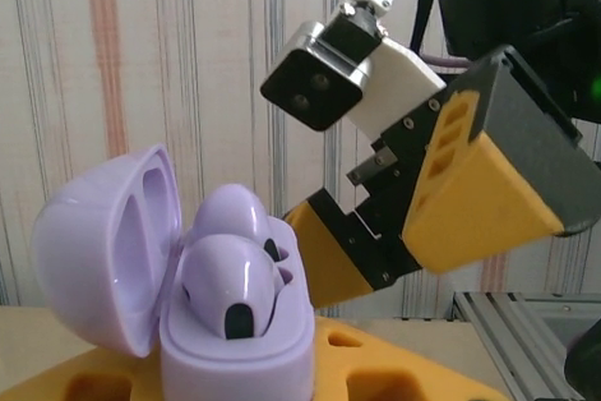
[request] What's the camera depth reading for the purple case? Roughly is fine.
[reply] 6 cm.
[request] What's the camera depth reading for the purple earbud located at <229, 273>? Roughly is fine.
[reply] 6 cm.
